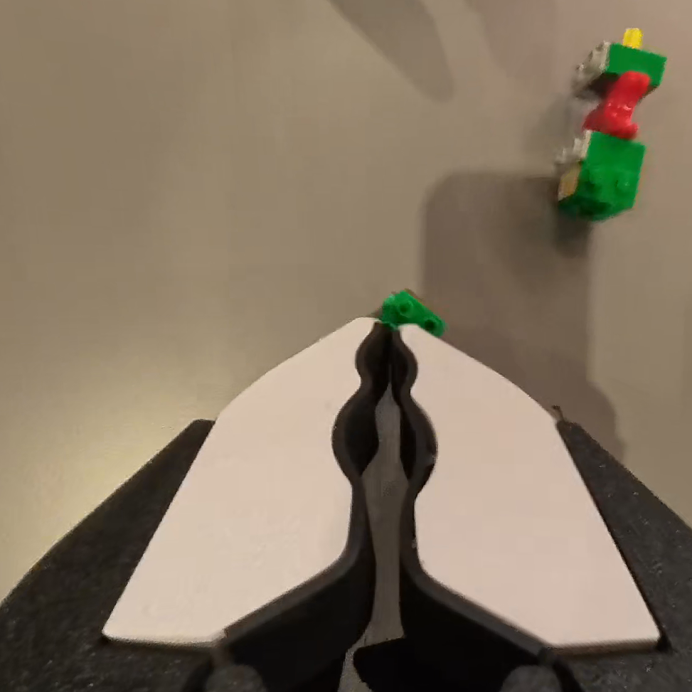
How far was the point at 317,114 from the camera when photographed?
170 mm

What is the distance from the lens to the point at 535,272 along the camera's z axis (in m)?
0.168

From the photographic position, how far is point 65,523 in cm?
15.8

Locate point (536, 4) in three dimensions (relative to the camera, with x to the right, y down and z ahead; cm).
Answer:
(5.9, -10.2, 17.4)

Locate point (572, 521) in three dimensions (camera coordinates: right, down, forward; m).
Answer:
(0.031, 0.024, 0.074)

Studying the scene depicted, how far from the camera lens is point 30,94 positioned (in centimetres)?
16.7

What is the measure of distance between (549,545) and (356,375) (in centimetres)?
4.7

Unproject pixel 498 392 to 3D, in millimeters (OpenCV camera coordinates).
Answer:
(28, 9, 100)

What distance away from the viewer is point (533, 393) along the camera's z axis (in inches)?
6.48

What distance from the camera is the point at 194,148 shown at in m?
0.168

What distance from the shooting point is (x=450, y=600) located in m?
0.065

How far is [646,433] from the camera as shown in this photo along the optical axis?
6.47 inches

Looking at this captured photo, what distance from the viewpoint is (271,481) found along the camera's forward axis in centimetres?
8.4
